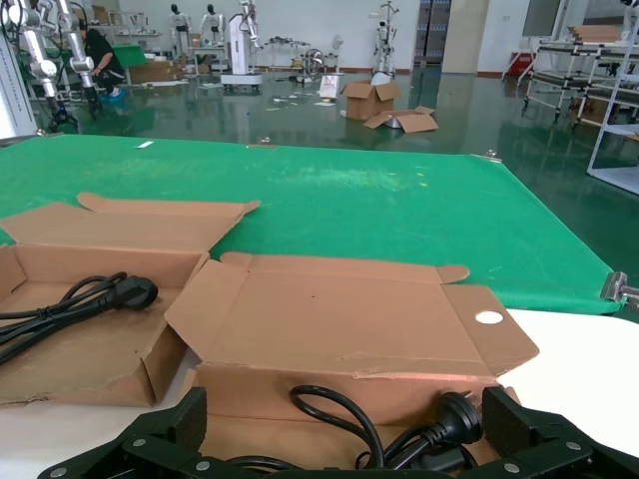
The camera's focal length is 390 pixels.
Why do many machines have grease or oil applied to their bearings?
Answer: Lubrication reduces friction and wear between the moving parts, so they run cooler and last longer.
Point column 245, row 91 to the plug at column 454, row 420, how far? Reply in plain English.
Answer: The distance from point column 245, row 91 to the plug at column 454, row 420 is 5.68 m.
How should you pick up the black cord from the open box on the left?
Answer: Grip the bundled cord or the plug body firmly and lift it straight up so it doesn't snag on the box flaps.
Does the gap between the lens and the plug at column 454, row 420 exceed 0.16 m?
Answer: Yep
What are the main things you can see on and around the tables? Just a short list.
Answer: Cardboard boxes, black power cords, green tabletop, robots
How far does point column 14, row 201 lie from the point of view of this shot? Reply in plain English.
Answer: Measured from the camera, point column 14, row 201 is 0.66 m away.
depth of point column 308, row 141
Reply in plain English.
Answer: Point column 308, row 141 lies at roughly 3.30 m from the camera.
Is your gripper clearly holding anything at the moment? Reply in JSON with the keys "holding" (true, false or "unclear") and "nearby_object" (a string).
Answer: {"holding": "unclear", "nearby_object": "black power cord with plug"}
